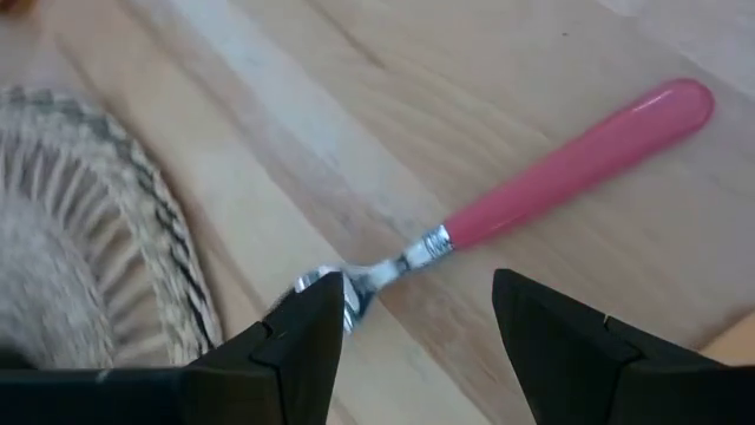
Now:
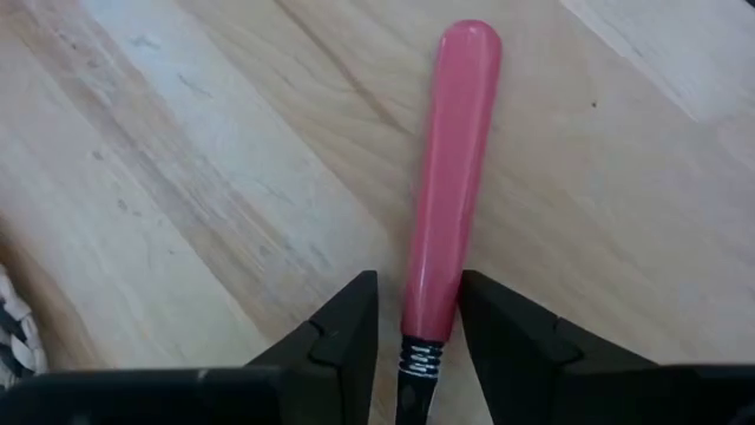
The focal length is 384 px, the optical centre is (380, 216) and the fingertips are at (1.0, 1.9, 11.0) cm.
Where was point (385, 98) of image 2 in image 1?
[371, 45]
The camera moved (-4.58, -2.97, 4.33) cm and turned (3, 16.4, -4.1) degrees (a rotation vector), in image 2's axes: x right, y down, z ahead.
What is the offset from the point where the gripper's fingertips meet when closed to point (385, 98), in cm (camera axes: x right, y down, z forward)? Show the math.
In image 1: (371, 45)
Lens distortion: small
Without the rotation = (371, 45) rotated by (-3, -16.4, 4.1) degrees = (271, 58)
Shift in x = 271 - 385 = -114 px
Pixels from centre = 271 - 380 = -109 px
Depth = (focal length × move right - pixels from centre × move ahead) / shift = (384 × (-4.58) - (-109) × 4.33) / (-114) = (-1758.72 - (-471.97)) / (-114) = -1286.75 / (-114) = 11.3 cm
Right of the camera = (x - centre x) × depth / focal length = (385 - 380) × 11.3 / 384 = 0.1 cm
Down from the camera = (y - centre y) × depth / focal length = (98 - 216) × 11.3 / 384 = -3.5 cm
Offset = (right, down, depth) - fingertips = (0.1, -3.5, 11.3) - (1.0, 1.9, 11.0) = (-0.9, -5.4, 0.3) cm
Between the fingers? no
